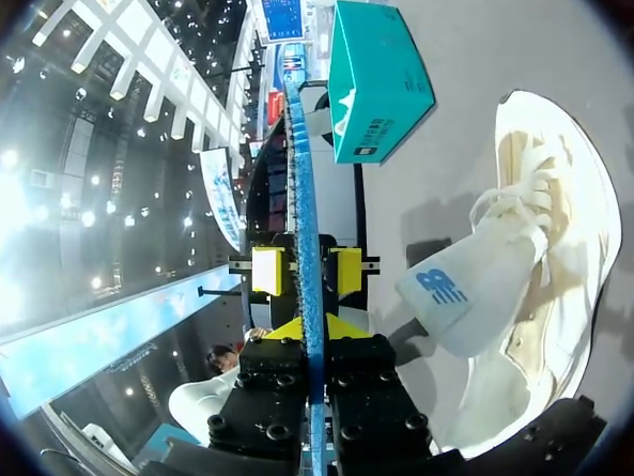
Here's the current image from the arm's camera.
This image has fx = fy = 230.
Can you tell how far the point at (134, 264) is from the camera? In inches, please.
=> 153.9 inches
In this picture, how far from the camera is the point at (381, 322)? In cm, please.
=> 71.8 centimeters
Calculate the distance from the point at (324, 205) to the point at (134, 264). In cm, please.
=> 456.2 centimeters
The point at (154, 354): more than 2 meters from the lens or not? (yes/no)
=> yes
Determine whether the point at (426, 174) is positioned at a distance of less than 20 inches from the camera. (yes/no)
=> yes
